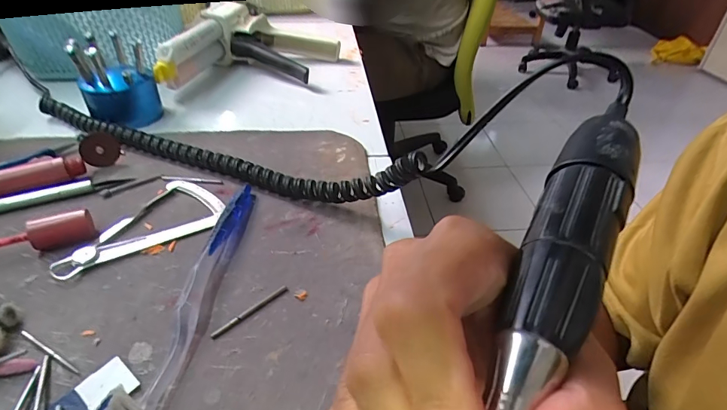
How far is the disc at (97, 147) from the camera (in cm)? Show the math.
Opposite edges: (77, 150), (121, 150)
Real span ≈ 3.2 cm
Span in the image = 121 - 77 = 44 px
Focal length ≈ 420 px
Depth = focal length * real span / span in the image = 420 * 3.2 / 44 = 30.5 cm
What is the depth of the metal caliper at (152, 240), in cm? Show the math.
Opposite edges: (49, 268), (225, 205)
Real span ≈ 11.4 cm
Span in the image = sqrt((225 - 49)^2 + (268 - 205)^2) = 187 px
Depth = focal length * real span / span in the image = 420 * 11.4 / 187 = 25.6 cm
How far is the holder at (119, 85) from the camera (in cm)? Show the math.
Opposite edges: (90, 32), (126, 126)
Real span ≈ 8.6 cm
Span in the image = sqrt((126 - 90)^2 + (126 - 32)^2) = 101 px
Depth = focal length * real span / span in the image = 420 * 8.6 / 101 = 35.8 cm
